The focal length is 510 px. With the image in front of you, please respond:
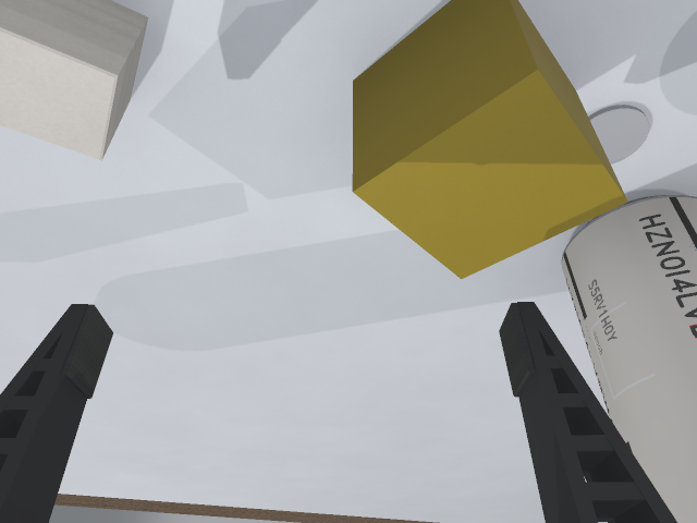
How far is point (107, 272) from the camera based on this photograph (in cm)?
20.2

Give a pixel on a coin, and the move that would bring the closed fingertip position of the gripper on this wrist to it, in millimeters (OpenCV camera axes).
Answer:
(620, 130), offset (87, -50, 25)

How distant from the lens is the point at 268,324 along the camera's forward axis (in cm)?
23.2

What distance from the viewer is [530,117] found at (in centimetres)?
9.3

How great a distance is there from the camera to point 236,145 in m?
0.15

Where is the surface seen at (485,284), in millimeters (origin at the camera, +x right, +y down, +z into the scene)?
(56, 10, 206)

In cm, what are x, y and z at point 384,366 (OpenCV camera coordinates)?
(1.9, 5.5, 26.4)

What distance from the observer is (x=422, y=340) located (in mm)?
242

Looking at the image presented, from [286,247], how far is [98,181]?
6.6cm

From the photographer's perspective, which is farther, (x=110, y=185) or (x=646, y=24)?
(x=110, y=185)

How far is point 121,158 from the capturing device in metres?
0.16

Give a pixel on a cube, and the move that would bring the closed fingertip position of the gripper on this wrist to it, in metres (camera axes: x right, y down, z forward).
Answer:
(68, 70), offset (-0.047, -0.052, -0.015)

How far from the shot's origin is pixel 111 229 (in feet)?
0.60

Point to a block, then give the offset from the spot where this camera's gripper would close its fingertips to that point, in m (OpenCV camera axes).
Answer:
[477, 138], offset (0.035, -0.037, -0.022)

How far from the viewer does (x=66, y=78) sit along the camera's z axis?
0.347ft

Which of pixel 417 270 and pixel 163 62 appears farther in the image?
pixel 417 270

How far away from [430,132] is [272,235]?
9.7cm

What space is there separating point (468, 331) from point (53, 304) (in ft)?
0.61

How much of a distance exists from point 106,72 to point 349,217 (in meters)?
0.09

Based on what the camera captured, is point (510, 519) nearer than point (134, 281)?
No
